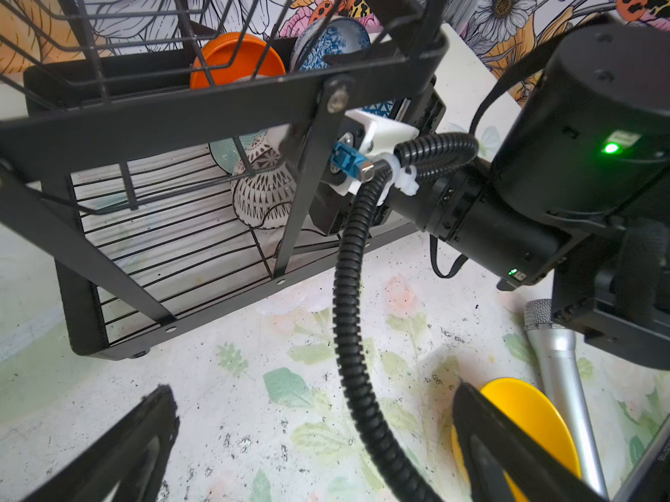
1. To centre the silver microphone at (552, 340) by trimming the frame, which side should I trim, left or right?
left
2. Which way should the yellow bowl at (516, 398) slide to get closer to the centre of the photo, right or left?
left
